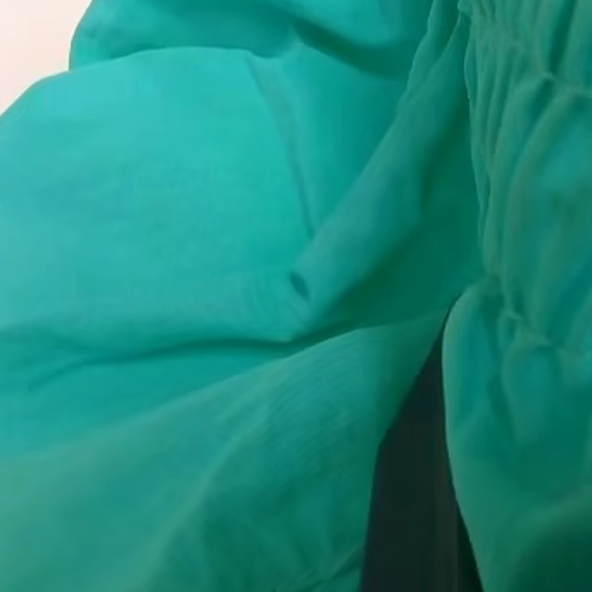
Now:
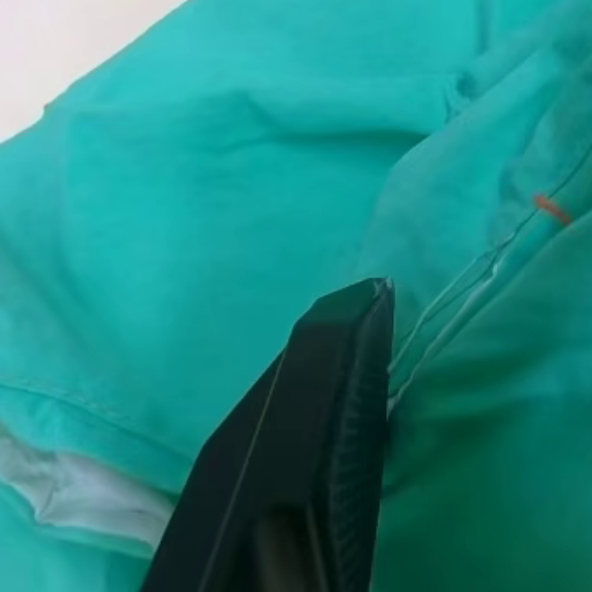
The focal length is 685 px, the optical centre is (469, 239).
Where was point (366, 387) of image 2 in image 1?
on the gripper
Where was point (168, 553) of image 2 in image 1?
on the gripper
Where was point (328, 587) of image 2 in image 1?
on the gripper
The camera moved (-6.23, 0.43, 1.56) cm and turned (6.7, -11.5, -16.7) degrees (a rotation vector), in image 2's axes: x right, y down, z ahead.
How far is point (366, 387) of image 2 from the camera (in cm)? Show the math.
In image 1: it moves with the camera, so can't triangulate
Depth ~ 7.5 cm
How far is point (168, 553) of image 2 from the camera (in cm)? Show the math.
In image 1: it moves with the camera, so can't triangulate
Depth ~ 5.9 cm
